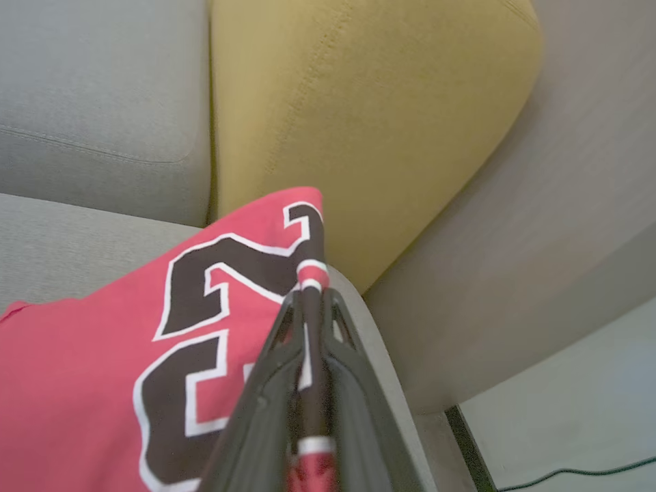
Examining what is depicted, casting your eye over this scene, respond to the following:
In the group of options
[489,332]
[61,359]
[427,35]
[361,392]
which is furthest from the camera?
[489,332]

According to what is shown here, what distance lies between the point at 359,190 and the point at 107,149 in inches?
12.30

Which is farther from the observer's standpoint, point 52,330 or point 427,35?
point 427,35

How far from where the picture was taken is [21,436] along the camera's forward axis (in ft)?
0.429

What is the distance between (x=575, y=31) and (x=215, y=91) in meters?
0.609

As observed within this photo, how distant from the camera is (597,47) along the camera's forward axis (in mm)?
390

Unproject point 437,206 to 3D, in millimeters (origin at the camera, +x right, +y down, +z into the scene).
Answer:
(153, -55, 488)

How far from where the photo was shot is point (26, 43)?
444 mm

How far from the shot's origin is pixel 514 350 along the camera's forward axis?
1.739ft

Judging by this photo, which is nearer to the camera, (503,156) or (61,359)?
(61,359)

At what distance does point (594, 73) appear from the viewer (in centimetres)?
39.1

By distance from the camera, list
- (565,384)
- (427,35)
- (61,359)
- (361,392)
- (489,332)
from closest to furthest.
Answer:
(361,392)
(61,359)
(427,35)
(489,332)
(565,384)

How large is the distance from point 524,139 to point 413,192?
0.154m

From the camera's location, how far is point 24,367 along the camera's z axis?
0.505 feet

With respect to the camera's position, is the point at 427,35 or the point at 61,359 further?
the point at 427,35

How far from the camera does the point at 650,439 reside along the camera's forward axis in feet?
1.513

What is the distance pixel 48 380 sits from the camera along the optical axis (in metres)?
0.148

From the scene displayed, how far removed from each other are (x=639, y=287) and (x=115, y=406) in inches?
22.76

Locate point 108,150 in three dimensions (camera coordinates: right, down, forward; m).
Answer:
(-0.266, -0.116, 0.400)

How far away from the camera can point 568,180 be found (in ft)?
1.321

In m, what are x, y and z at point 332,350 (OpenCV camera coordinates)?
(0.001, 0.024, 0.075)

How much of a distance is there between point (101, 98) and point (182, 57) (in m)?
0.288

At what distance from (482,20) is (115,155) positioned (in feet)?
1.393
